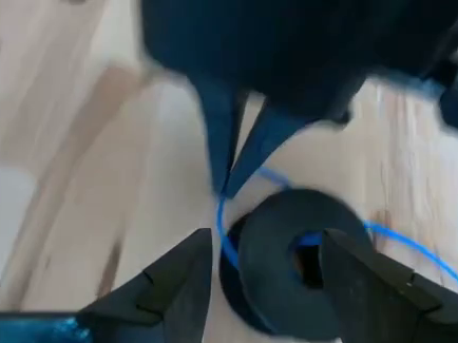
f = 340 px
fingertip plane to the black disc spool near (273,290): 2.8 centimeters
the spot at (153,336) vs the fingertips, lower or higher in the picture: lower
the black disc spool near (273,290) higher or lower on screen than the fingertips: lower
